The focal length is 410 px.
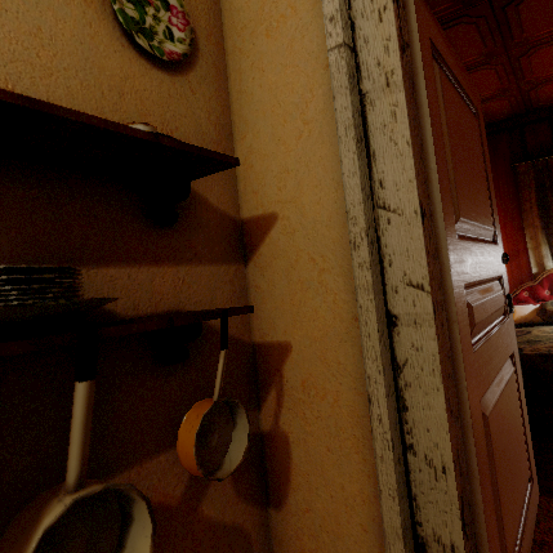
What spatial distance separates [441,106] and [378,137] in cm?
37

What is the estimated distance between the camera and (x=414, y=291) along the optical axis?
44.0 inches

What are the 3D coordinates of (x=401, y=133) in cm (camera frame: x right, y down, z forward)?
(36, -41, 112)

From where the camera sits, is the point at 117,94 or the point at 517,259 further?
the point at 517,259

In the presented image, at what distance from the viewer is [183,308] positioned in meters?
1.28

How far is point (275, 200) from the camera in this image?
4.63ft

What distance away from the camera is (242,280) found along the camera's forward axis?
1.49m

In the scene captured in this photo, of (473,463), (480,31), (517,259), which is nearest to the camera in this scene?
(473,463)

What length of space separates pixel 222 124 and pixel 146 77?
31cm

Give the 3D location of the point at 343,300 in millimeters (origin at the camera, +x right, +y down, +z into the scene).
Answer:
(212, 73, 1261)

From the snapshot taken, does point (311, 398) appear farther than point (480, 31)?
No

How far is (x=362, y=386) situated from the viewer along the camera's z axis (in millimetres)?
1234

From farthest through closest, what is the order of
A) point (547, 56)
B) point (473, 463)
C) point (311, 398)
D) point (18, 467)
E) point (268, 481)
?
point (547, 56)
point (268, 481)
point (311, 398)
point (473, 463)
point (18, 467)

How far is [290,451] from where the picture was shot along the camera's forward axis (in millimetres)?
1409

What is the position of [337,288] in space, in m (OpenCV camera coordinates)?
(0.19, 0.03, 1.27)

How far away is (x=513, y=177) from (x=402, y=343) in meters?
4.42

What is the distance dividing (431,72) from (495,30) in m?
2.22

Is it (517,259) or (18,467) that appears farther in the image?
(517,259)

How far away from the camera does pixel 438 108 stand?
50.3 inches

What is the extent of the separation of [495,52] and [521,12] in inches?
19.9

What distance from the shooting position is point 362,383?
123 cm

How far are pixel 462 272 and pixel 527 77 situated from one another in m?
3.45

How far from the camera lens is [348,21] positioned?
1.20m
